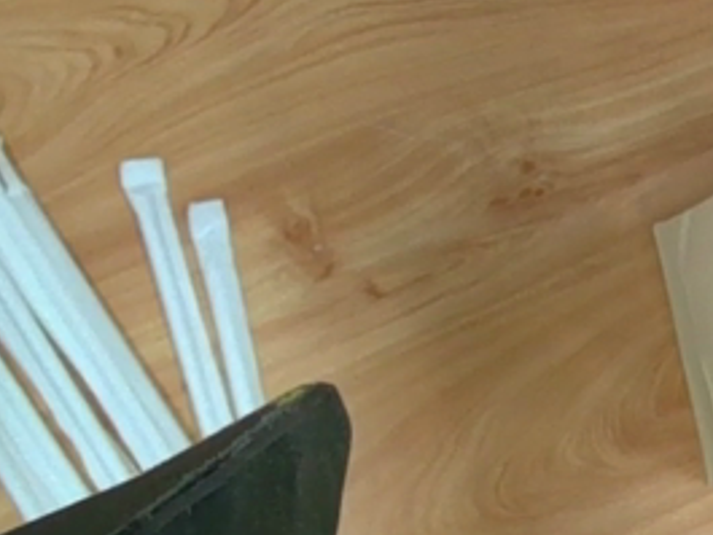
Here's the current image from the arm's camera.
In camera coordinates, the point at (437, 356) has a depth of 464mm.
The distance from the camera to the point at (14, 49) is 478mm.
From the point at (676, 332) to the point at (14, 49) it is 272mm.
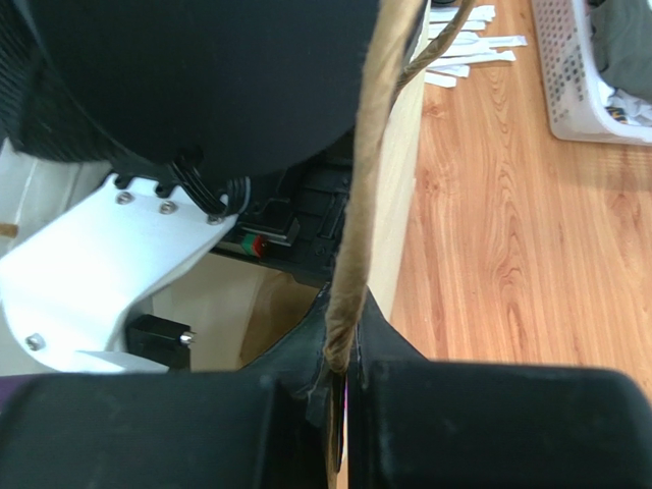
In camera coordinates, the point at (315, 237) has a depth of 156mm.
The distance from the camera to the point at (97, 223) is 148mm.
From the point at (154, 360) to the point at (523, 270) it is 455mm.
